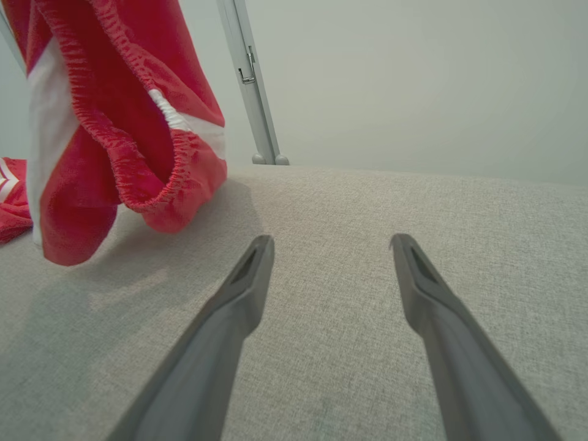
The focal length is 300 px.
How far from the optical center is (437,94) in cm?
51.6

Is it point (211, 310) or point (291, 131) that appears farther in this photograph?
point (291, 131)

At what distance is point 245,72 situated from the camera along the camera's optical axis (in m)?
0.691

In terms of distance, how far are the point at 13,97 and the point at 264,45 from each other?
3.287 feet

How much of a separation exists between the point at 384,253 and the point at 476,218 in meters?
0.090

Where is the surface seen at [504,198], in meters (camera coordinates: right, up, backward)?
(0.193, 0.021, -0.258)

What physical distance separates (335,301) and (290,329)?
0.106 feet

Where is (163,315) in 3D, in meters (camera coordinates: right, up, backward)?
(-0.087, -0.064, -0.210)

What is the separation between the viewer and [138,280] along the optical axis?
0.806 ft

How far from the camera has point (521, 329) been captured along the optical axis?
0.489 feet

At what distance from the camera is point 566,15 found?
0.367 m

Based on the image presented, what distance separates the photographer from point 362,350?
0.158 meters

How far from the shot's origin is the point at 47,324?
0.233m

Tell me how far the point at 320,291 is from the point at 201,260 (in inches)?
4.16

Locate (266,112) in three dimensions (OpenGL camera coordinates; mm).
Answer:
(-65, 259, -728)

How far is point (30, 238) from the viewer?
1.163 ft

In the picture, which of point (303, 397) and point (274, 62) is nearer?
point (303, 397)

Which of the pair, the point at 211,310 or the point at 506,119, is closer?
the point at 211,310

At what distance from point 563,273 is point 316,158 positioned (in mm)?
597

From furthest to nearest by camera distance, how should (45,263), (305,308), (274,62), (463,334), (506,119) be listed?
1. (274,62)
2. (506,119)
3. (45,263)
4. (305,308)
5. (463,334)

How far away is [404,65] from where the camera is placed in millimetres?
519

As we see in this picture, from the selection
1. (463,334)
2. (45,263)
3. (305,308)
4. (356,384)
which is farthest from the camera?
(45,263)

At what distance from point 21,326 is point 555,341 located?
0.354 m
